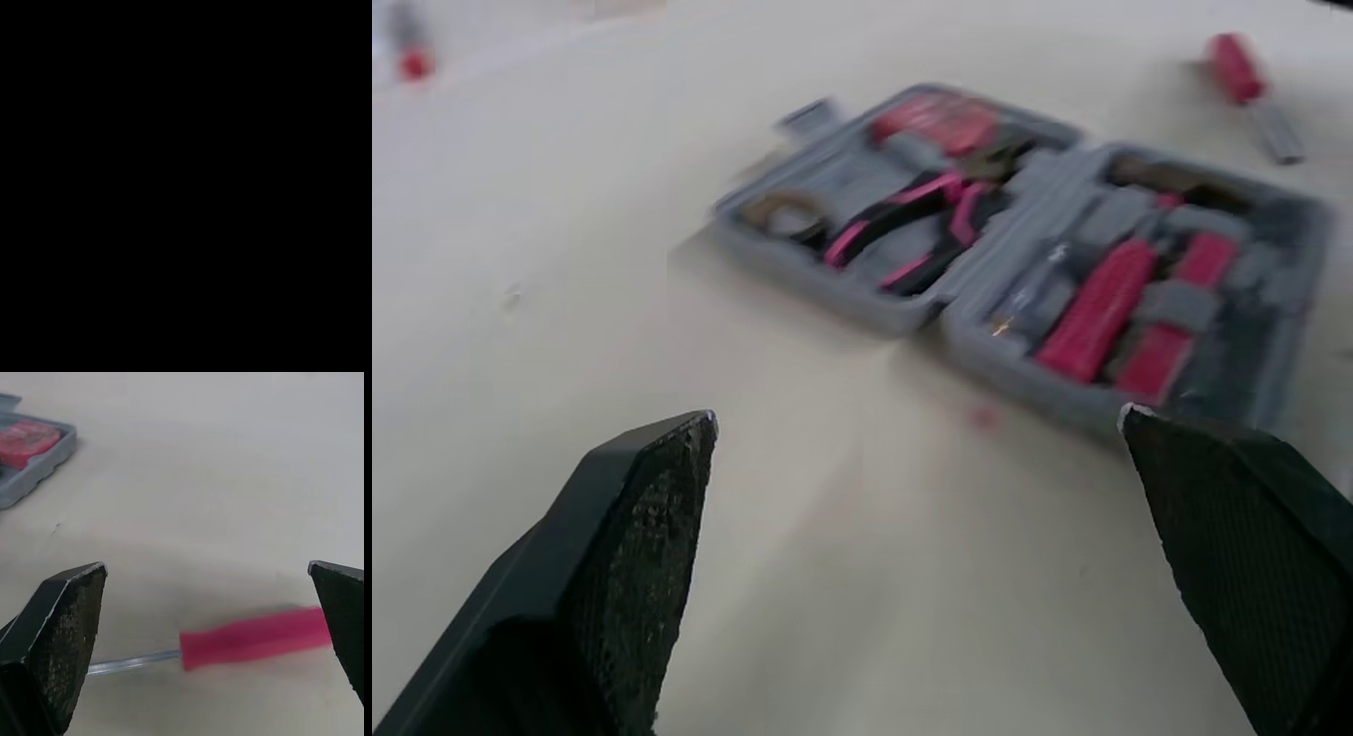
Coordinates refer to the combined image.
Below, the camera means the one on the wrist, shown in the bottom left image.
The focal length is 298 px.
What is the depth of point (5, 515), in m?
0.22
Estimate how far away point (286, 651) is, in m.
0.14
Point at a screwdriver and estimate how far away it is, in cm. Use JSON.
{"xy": [254, 637], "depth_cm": 14.0}
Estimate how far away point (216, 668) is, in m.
0.14
